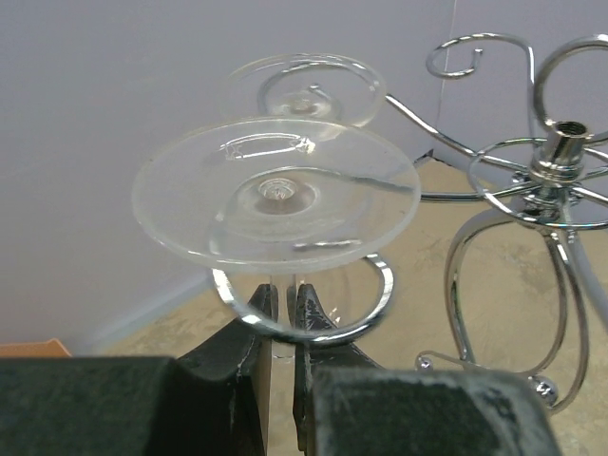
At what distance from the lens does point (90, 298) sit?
1.509 feet

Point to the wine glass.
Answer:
(275, 195)

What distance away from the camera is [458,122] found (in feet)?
2.41

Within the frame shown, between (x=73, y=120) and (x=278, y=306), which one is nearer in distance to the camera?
(x=278, y=306)

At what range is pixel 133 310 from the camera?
0.51 m

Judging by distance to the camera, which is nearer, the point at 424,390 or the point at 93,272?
the point at 424,390

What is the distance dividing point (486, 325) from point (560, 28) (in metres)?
0.44

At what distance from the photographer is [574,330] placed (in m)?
0.44

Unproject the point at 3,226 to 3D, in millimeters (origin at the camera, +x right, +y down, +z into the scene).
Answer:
(-305, -5, 364)

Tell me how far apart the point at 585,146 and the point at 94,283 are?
0.50 meters

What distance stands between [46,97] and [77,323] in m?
0.28

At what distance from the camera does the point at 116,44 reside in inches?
13.96

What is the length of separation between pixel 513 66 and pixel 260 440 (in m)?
0.71

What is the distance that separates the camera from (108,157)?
0.40 m

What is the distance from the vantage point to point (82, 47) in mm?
339

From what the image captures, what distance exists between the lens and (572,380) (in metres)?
0.40

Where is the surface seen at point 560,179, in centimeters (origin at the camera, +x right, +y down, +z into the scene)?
(9.1, -1.9, 13.1)

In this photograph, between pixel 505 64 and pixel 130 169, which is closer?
pixel 130 169
